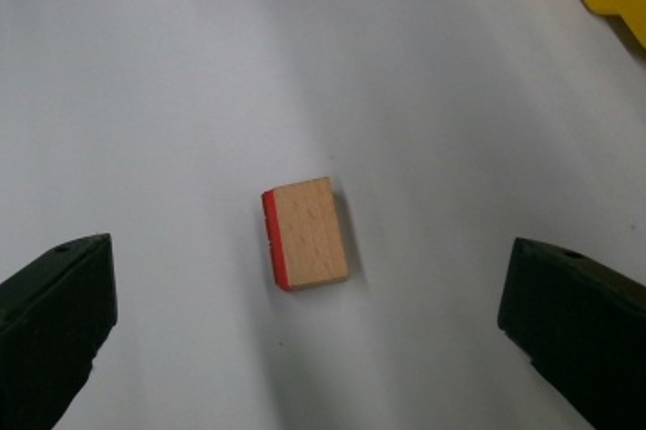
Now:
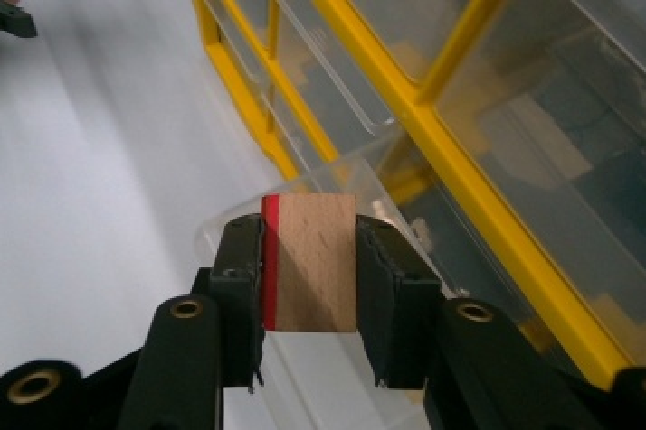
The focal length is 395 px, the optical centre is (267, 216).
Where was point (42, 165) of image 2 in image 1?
[102, 49]
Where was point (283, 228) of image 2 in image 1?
moved
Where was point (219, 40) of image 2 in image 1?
out of view
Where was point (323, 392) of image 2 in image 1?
out of view
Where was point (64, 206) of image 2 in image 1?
[134, 138]
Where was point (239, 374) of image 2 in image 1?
on the gripper
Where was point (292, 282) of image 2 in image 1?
moved
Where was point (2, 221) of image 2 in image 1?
[17, 157]
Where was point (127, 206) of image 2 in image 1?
[268, 151]
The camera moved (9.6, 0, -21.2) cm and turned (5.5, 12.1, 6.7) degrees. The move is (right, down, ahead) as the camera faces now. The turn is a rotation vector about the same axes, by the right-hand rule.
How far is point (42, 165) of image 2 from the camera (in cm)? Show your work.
Same point in image 1: (102, 49)
Lens distortion: small
Without the rotation = (102, 49) rotated by (-5.5, -12.1, -6.7) degrees = (-18, 101)
Parallax in y = 101 - 165 = -64 px
Pixels from centre = 101 - 216 = -115 px
Depth = (focal length × move down - pixels from centre × move ahead) / parallax = (395 × 0 - (-115) × (-21.2)) / (-64) = (0 - 2438) / (-64) = -2438 / (-64) = 38.1 cm
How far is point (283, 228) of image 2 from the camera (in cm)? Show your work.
Same point in image 1: it moved, so can't triangulate
Depth ≈ 8.3 cm
